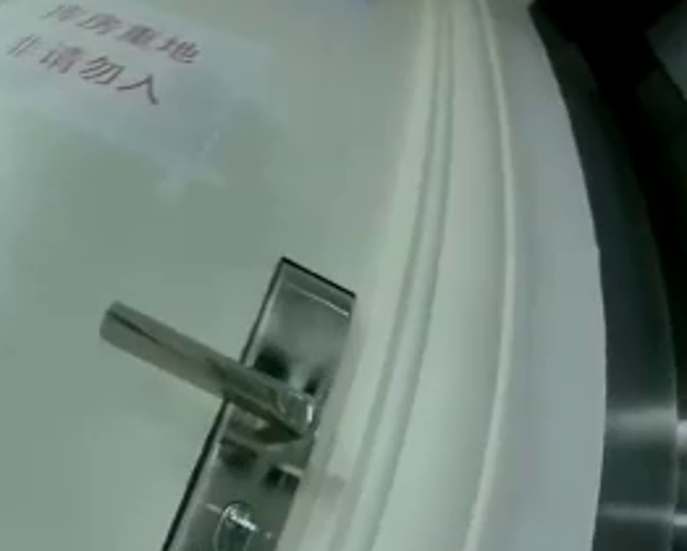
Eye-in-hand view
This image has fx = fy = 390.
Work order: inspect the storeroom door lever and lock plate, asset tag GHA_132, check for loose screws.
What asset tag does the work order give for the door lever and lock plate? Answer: The work order gives the asset tag as GHA_132.
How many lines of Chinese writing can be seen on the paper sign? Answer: Two lines of writing can be seen on the sign.
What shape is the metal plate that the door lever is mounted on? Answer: A long rectangle
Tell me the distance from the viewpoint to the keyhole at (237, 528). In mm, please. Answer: Approximately 210 millimetres
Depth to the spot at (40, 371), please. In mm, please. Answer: Approximately 197 millimetres
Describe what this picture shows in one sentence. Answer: A tilted close view shows a pale door with a shiny metal lever handle, a paper sign with red Chinese writing, and a light-coloured door frame on the right.
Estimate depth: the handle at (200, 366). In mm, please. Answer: Approximately 189 millimetres
